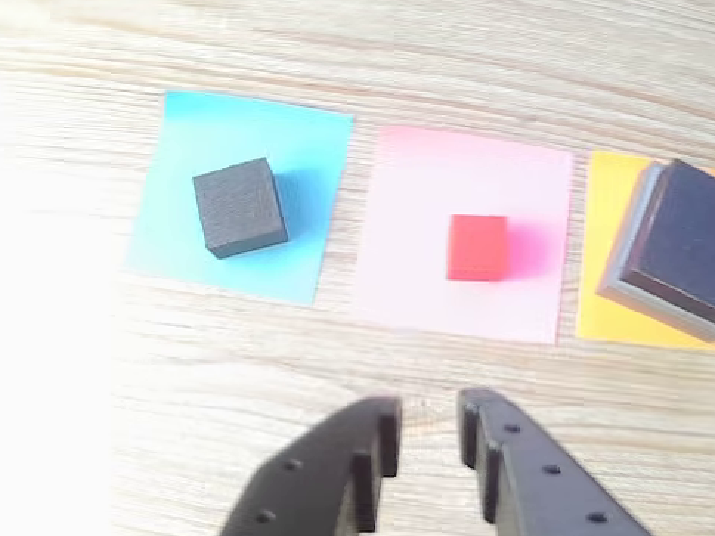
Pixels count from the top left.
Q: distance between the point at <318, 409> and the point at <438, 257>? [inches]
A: 5.1
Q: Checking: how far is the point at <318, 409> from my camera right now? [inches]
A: 13.2
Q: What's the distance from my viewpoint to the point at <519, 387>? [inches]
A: 13.0
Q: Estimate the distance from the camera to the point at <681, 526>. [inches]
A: 12.1
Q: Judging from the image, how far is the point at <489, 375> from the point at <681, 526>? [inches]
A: 5.7
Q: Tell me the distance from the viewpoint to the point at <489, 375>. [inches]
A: 13.1
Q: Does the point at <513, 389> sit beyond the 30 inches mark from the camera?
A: No
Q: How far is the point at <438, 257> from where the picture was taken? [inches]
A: 13.9
